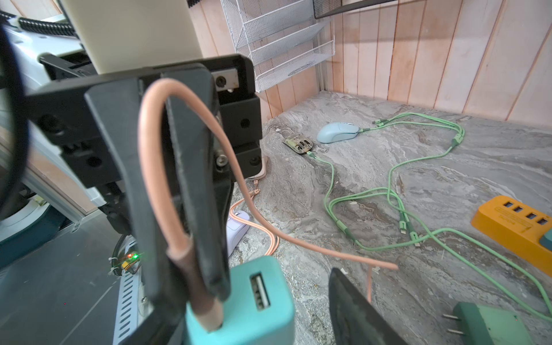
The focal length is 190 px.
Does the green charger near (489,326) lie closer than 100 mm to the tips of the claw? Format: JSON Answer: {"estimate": false}
